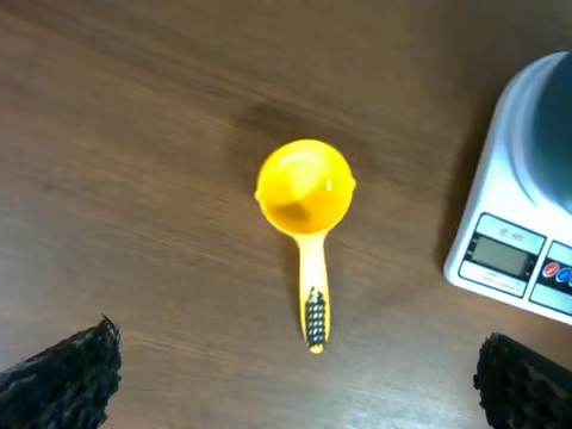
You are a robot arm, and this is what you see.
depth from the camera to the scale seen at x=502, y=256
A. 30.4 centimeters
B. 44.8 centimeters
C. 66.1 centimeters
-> A
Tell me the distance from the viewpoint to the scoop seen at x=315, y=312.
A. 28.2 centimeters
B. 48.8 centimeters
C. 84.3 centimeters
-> A
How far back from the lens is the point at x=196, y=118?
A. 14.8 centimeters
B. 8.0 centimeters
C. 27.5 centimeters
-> C
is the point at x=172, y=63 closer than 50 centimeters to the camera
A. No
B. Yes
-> B
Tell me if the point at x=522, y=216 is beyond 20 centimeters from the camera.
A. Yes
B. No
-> A
